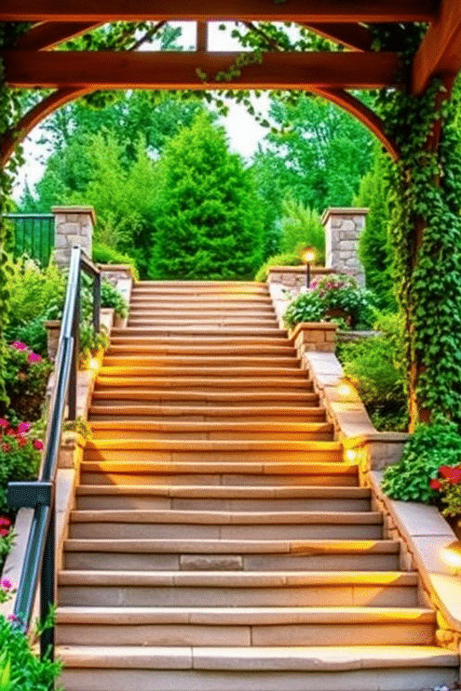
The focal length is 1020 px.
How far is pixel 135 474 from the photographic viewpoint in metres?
5.77

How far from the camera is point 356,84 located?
21.2 ft

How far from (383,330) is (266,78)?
198 cm

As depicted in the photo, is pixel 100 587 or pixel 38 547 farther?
pixel 100 587

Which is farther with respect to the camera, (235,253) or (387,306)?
(235,253)

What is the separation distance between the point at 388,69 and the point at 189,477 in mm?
2814

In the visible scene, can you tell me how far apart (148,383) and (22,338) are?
1.44 metres

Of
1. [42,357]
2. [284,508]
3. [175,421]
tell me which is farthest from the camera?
[42,357]

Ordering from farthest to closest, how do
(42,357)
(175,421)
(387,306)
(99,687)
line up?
(387,306), (42,357), (175,421), (99,687)

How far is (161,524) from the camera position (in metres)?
5.19

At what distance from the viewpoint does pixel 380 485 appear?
5.34 meters

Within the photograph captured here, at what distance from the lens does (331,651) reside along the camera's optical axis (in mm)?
4172

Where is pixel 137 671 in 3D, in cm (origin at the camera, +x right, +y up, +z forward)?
(-36, -128, 393)

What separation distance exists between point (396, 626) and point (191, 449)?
201 cm

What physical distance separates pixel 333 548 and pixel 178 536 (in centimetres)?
80

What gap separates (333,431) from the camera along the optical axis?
6415 millimetres

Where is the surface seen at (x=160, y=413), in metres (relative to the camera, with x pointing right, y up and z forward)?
(-0.46, -0.45, 6.69)

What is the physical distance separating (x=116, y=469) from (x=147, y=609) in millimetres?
1413

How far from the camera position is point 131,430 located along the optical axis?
20.8 ft

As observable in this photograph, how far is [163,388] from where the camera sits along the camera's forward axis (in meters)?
7.13

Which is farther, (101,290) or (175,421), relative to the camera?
(101,290)

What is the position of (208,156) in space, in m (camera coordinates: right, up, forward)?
(-0.35, 2.86, 15.56)

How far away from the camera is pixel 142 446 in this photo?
602 centimetres
